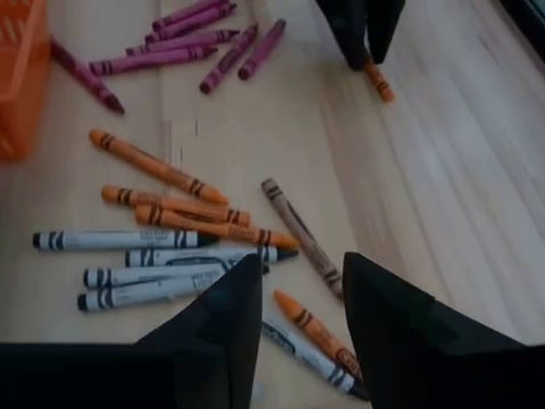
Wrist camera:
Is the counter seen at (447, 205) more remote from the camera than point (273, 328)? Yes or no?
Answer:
Yes
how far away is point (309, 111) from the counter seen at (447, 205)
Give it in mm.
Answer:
Roughly 119 mm in a straight line.
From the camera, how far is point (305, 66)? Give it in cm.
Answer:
I'd estimate 30.0 cm.
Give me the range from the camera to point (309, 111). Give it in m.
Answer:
The depth is 0.275 m.
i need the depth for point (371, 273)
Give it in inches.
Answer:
3.5 in from the camera.
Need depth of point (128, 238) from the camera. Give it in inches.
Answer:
It's roughly 7.5 in from the lens.
